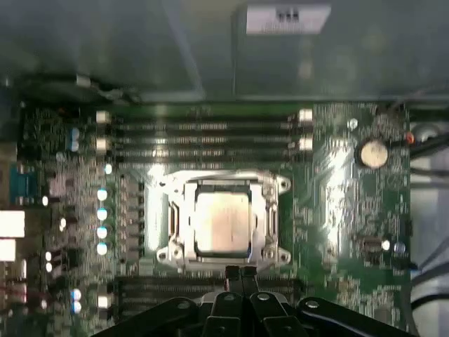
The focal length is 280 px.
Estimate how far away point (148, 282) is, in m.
0.214
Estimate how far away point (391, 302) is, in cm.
21.0
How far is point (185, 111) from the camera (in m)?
0.216
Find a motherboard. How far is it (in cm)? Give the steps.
Location: (159, 196)
Endpoints: (48, 219), (409, 218)
Apparent size = sqrt((409 - 48)^2 + (219 - 218)^2) = 361 px
Actual size: about 28.0 cm
Depth = focal length * actual size / apparent size = 280 * 28.0 / 361 = 21.7 cm
